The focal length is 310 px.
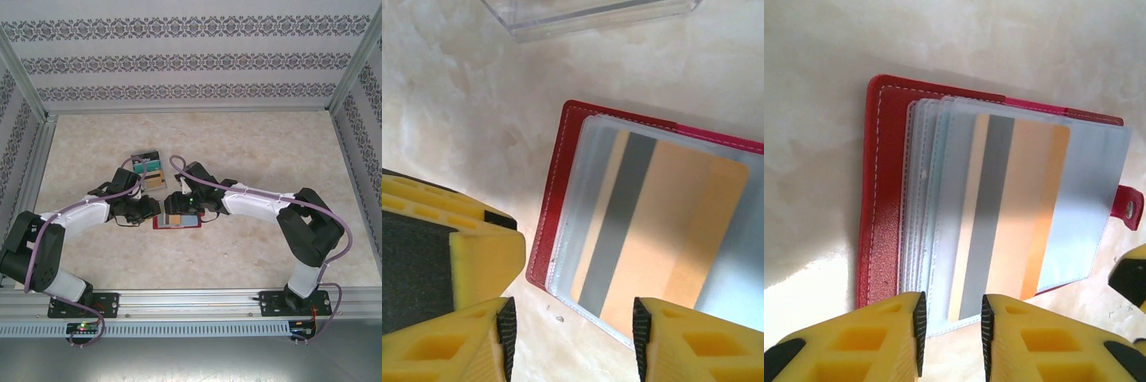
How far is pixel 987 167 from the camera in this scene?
119 millimetres

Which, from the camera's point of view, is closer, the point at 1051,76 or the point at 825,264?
the point at 825,264

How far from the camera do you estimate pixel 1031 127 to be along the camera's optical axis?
0.420ft

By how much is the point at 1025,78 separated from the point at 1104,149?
6.4cm

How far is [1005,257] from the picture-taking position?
13.9cm

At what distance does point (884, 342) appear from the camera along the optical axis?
0.063m

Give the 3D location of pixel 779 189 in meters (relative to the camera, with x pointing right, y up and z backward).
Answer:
(-0.053, 0.000, -0.093)

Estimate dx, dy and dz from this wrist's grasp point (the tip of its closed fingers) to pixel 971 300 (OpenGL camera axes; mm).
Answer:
(8, -13, -43)

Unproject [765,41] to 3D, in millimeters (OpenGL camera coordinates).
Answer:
(-51, 40, -83)

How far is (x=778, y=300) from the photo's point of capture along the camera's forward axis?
101mm

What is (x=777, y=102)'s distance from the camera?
3.44 inches

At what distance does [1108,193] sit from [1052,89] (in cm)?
7.4

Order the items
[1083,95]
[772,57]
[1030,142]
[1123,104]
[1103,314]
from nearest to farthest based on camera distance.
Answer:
1. [772,57]
2. [1030,142]
3. [1083,95]
4. [1123,104]
5. [1103,314]

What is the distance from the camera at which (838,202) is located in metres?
0.105

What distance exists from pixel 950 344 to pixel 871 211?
0.291 ft

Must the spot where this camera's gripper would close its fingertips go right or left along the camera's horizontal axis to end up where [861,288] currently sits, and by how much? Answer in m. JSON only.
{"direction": "left", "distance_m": 0.034}

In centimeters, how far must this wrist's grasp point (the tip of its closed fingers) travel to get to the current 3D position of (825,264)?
4.8

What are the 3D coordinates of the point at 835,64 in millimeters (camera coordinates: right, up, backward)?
(-36, 38, -94)

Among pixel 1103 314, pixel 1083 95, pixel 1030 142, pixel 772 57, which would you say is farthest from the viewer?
pixel 1103 314

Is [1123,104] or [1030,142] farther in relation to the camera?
[1123,104]

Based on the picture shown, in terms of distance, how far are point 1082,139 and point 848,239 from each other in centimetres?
11.7

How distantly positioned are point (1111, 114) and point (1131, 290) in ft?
0.363

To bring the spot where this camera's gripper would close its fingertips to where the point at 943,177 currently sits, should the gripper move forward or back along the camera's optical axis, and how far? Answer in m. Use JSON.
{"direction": "forward", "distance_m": 0.018}

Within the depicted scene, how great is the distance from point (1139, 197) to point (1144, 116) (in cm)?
6.1

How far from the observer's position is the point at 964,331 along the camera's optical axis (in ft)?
0.520

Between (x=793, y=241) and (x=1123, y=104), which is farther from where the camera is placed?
(x=1123, y=104)

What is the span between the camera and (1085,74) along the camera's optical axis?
0.534 ft
